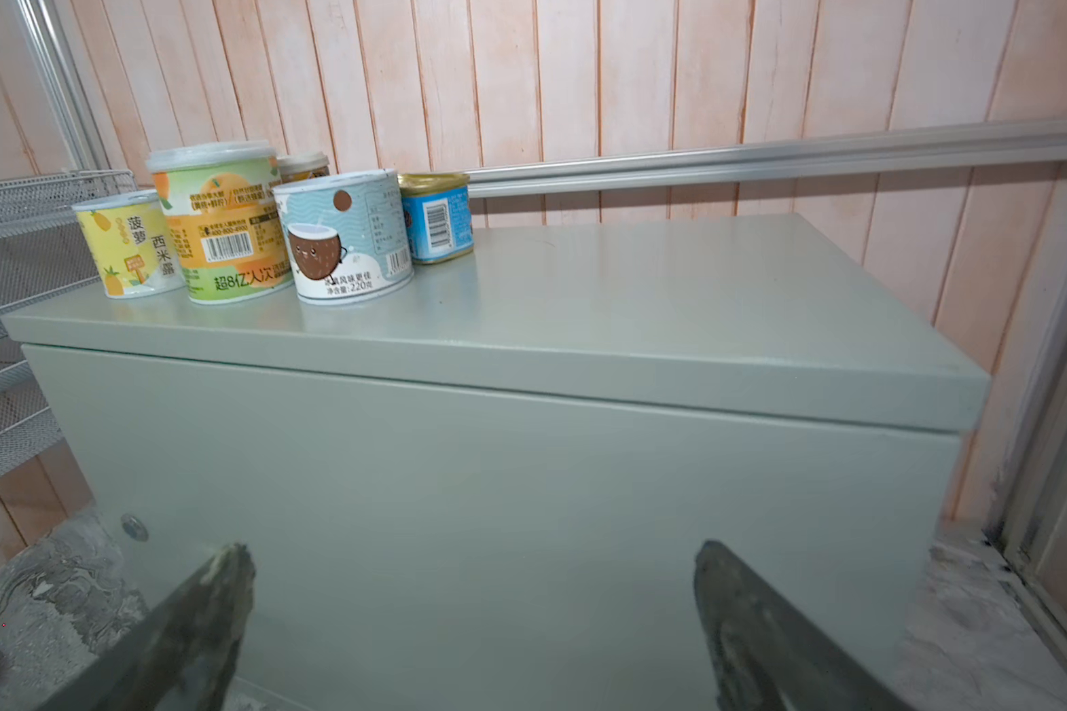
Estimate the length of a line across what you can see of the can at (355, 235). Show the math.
True span: about 6.5 cm
Opposite edges: (289, 248), (403, 226)
Apparent span = sqrt((403 - 289)^2 + (248 - 226)^2) = 116 px
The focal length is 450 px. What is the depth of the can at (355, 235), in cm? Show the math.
Depth = focal length * true span / apparent span = 450 * 6.5 / 116 = 25.2 cm
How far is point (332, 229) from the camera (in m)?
0.249
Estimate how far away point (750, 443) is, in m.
0.166
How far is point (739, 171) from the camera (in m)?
0.439
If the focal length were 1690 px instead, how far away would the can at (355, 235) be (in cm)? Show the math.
Depth = focal length * true span / apparent span = 1690 * 6.5 / 116 = 94.7 cm
